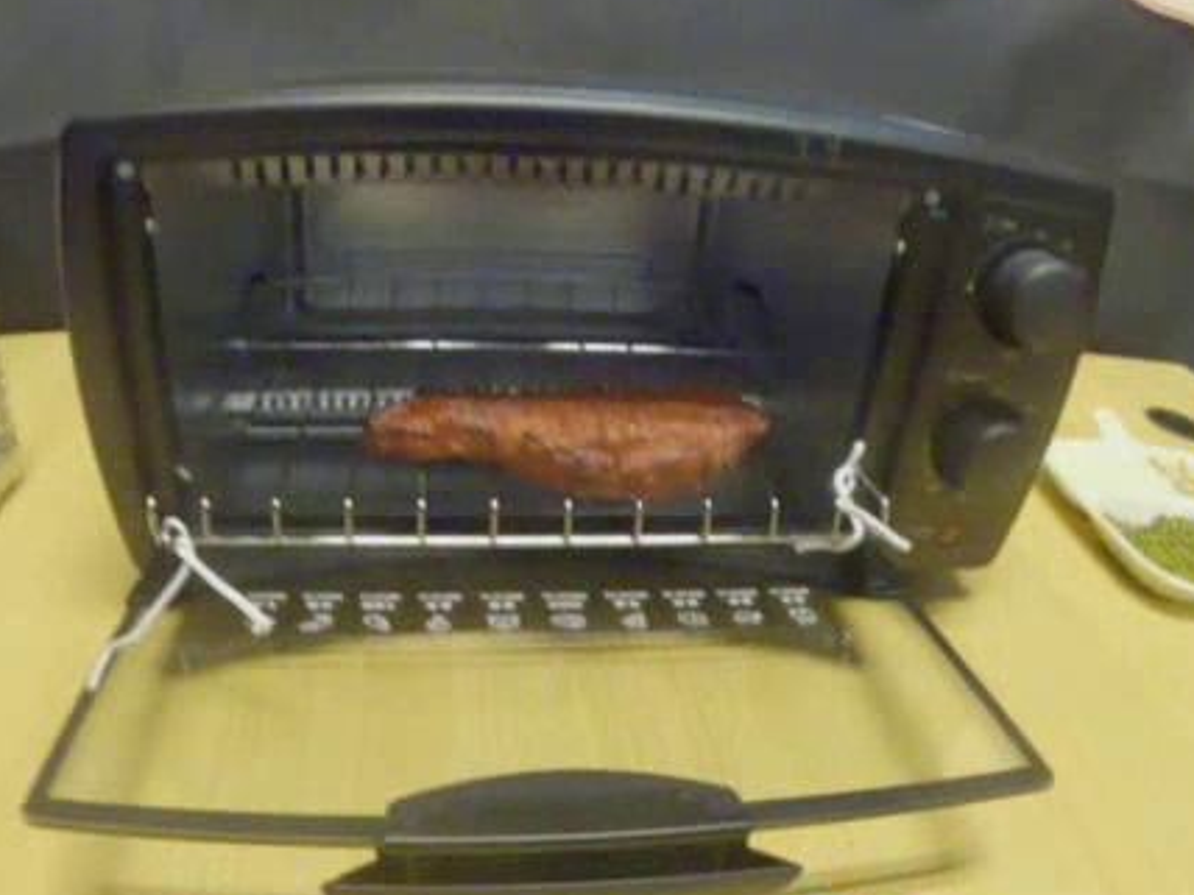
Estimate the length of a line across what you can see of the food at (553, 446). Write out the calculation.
Real size ≈ 14.0 cm
Endpoints: (366, 446), (751, 446)
Size in pixels = 751 − 366 = 385 px
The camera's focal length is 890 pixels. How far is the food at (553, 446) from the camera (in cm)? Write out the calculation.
Depth = focal length × real size / size in pixels = 890 × 14.0 / 385 = 32.4 cm
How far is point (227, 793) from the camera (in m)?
0.258
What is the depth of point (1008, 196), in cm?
26.1
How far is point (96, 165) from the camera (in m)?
0.230
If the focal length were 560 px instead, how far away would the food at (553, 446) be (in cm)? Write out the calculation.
Depth = focal length × real size / size in pixels = 560 × 14.0 / 385 = 20.4 cm
